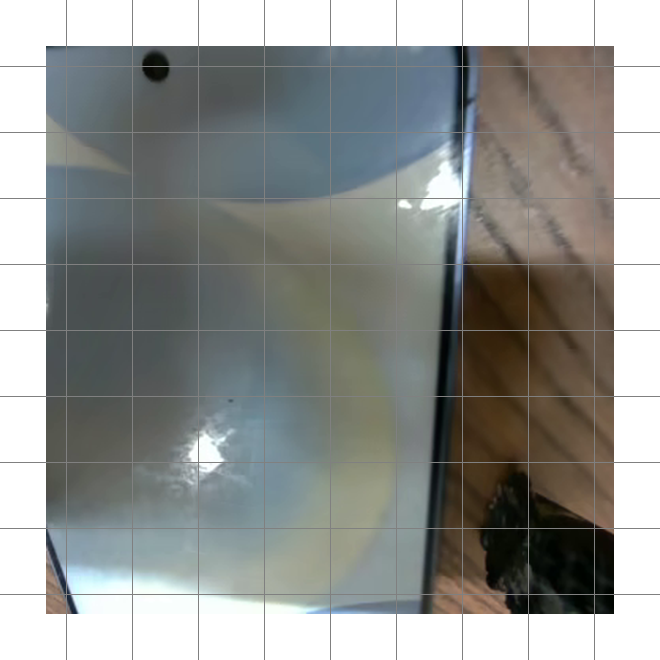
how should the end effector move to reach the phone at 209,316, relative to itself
Shift 0.6 cm to the left, 4.0 cm up and 0.0 cm back.
